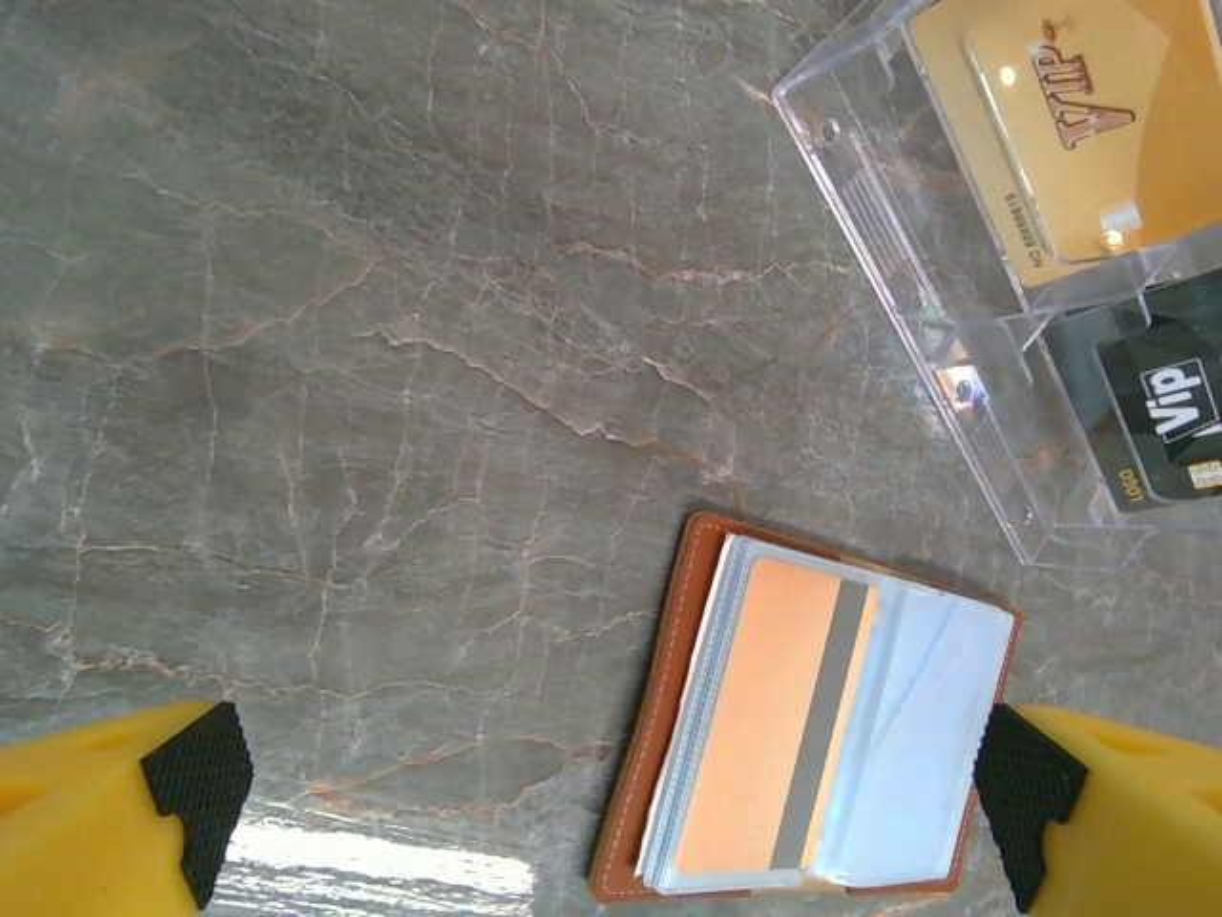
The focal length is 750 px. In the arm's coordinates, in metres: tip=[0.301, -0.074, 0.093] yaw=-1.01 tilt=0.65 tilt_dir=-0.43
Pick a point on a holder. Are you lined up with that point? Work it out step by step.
Holder: at (820, 747)
Where the gripper would land, going straight down: (409, 587)
Offset right in the picture ≈ 0.116 m
Offset up in the picture ≈ -0.064 m
Picture right, in the arm's axes = (cos(yaw), sin(yaw)) = (cos(-1.01), sin(-1.01)) = (0.532, -0.847)
Picture up, in the arm's axes = (-sin(yaw), cos(yaw)) = (0.847, 0.532)
Move = offset right × picture right + offset up × picture up = 0.116 × (0.532, -0.847) + (-0.064) × (0.847, 0.532) = (0.008, -0.132) m
Goal = tip + move = (0.301, -0.074) + (0.008, -0.132) = (0.309, -0.206) m
Length of the move = √(0.008² + (-0.132)²) = 0.132 m
Lined up (within 0.02 m)? 0.132 ≥ 0.02, so no
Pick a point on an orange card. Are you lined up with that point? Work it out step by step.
Orange card: at (774, 723)
Where the gripper would land, going straight down: (409, 587)
Offset right in the picture ≈ 0.097 m
Offset up in the picture ≈ -0.052 m
Picture right, in the arm's axes = (cos(yaw), sin(yaw)) = (cos(-1.01), sin(-1.01)) = (0.532, -0.847)
Picture up, in the arm's axes = (-sin(yaw), cos(yaw)) = (0.847, 0.532)
Move = offset right × picture right + offset up × picture up = 0.097 × (0.532, -0.847) + (-0.052) × (0.847, 0.532) = (0.008, -0.110) m
Goal = tip + move = (0.301, -0.074) + (0.008, -0.110) = (0.309, -0.184) m
Length of the move = √(0.008² + (-0.110)²) = 0.110 m
Lined up (within 0.02 m)? 0.110 ≥ 0.02, so no
